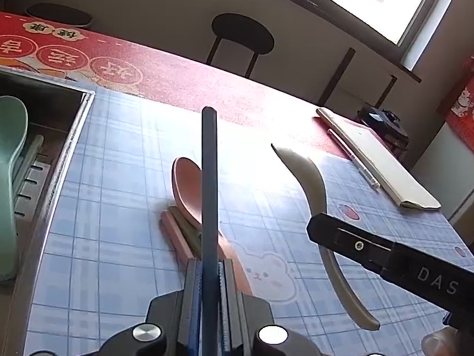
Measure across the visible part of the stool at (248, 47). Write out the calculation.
True span: about 20.8 cm
Opposite edges: (214, 36), (267, 54)
Span in pixels = sqrt((267 - 214)^2 + (54 - 36)^2) = 56 px
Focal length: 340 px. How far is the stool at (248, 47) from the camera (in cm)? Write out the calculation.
Distance from the camera = focal length * true span / span in pixels = 340 * 20.8 / 56 = 126.3 cm
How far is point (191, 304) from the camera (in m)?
0.092
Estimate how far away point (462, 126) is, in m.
1.463
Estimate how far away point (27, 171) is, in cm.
21.5
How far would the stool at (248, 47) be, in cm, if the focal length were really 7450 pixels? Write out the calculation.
Distance from the camera = focal length * true span / span in pixels = 7450 * 20.8 / 56 = 2767.1 cm
